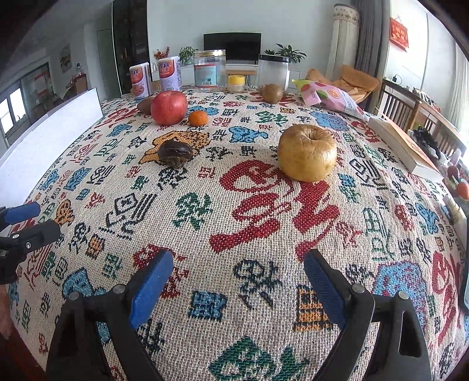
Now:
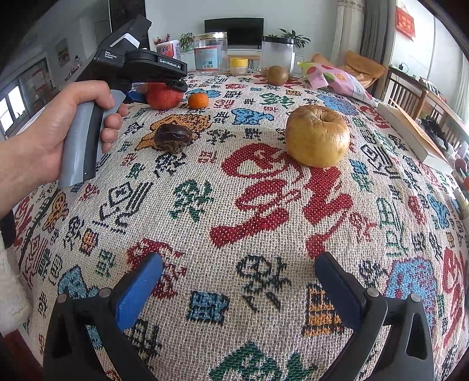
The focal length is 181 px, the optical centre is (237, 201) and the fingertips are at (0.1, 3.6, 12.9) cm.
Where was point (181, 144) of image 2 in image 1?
[183, 159]
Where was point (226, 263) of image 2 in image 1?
[224, 267]
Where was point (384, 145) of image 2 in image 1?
[373, 158]
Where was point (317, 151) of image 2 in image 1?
[306, 167]
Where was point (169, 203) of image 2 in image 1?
[172, 213]
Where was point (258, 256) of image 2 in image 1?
[252, 260]
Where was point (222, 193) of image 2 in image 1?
[220, 205]
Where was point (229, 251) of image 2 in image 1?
[227, 256]
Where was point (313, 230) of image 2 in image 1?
[302, 238]
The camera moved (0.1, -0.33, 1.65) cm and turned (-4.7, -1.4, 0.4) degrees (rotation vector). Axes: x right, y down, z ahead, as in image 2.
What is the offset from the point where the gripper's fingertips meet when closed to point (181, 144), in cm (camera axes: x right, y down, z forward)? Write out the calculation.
In image 1: (183, 159)
Lens distortion: small
Corrected for the turn = (183, 159) rotated by (4.7, 1.4, -0.4) degrees = (186, 144)
Shift in x = 186 - 181 = 5 px, too small to triangulate
Depth by eye: about 17.0 cm
Right of the camera: about -5.6 cm
Down from the camera: about -5.8 cm
From the fingertips = (right, down, depth) - fingertips = (-5.6, -5.8, 17.0) - (0.1, 3.6, 12.9) = (-5.7, -9.4, 4.1) cm
Would the fingertips close on that exact spot? no
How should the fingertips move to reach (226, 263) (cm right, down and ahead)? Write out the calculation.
In image 1: (224, 267)
Lens distortion: small
Corrected for the turn = (224, 267) rotated by (4.7, 1.4, -0.4) degrees = (229, 251)
Shift in y = 251 - 263 = -12 px
Pixels from centre = 251 - 201 = 50 px
Depth = (focal length * move down - pixels from centre * move ahead) / shift = (181 * (-0.33) - 50 * 1.65) / (-12) = (-59.73 - 82.5) / (-12) = -142.23 / (-12) = 11.9 cm
Right of the camera: about -0.7 cm
Down from the camera: about 4.2 cm
From the fingertips = (right, down, depth) - fingertips = (-0.7, 4.2, 11.9) - (0.1, 3.6, 12.9) = (-0.8, 0.6, -1.0) cm
Would the fingertips close on that exact spot? yes
